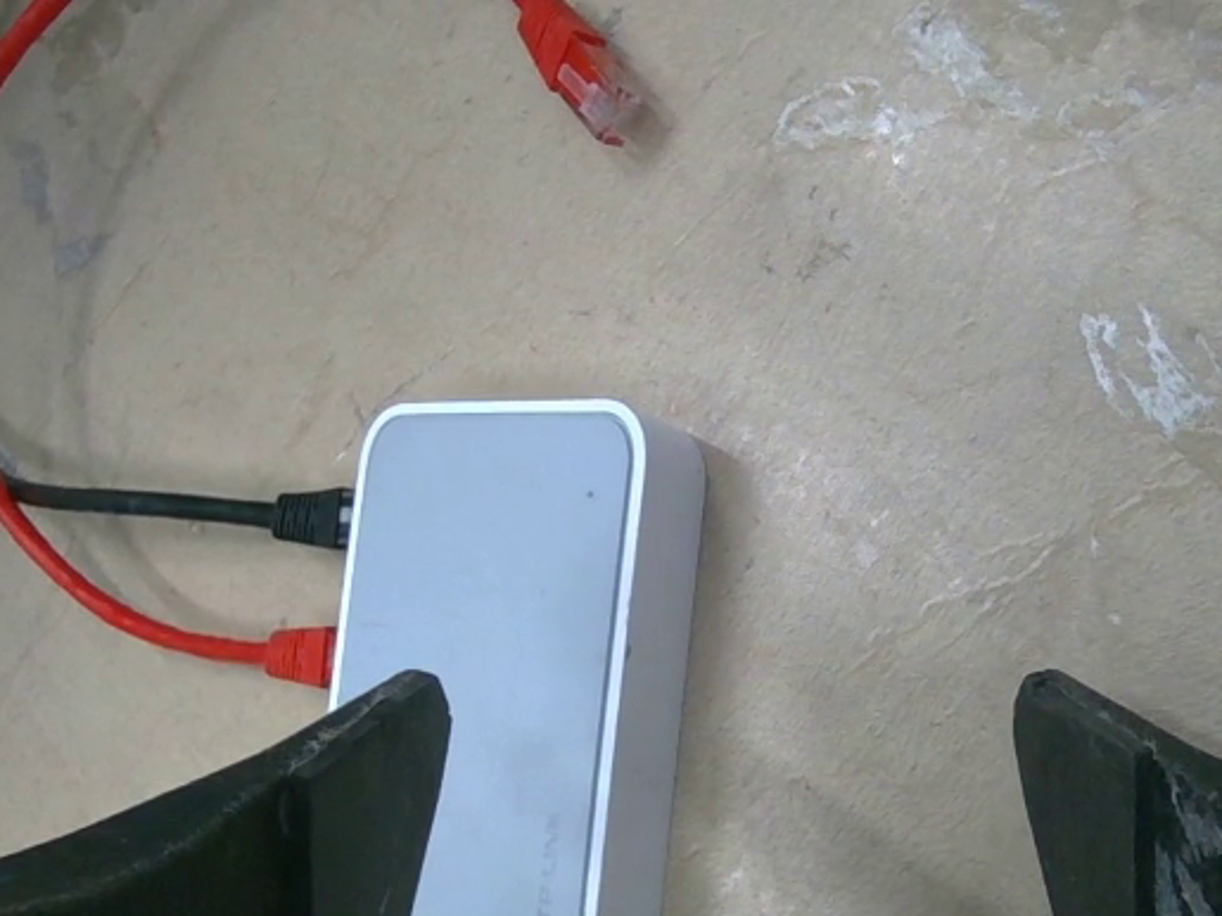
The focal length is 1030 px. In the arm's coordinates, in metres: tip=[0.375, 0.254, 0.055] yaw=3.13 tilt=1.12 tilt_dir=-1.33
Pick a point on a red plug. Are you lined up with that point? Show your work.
Red plug: at (570, 48)
Spot straight below the gripper: (827, 780)
Gap right in the picture ≈ -0.041 m
Gap up in the picture ≈ 0.147 m
Picture right, in the arm's axes = (cos(yaw), sin(yaw)) = (cos(3.13), sin(3.13)) = (-1.000, 0.012)
Picture up, in the arm's axes = (-sin(yaw), cos(yaw)) = (-0.012, -1.000)
Move = gap right · picture right + gap up · picture up = -0.041 · (-1.000, 0.012) + 0.147 · (-0.012, -1.000) = (0.039, -0.147) m
New position = tip + move = (0.375, 0.254) + (0.039, -0.147) = (0.414, 0.107) m
Distance to move = √(0.039² + (-0.147)²) = 0.152 m
Lined up (within 0.02 m)? 0.152 ≥ 0.02, so no
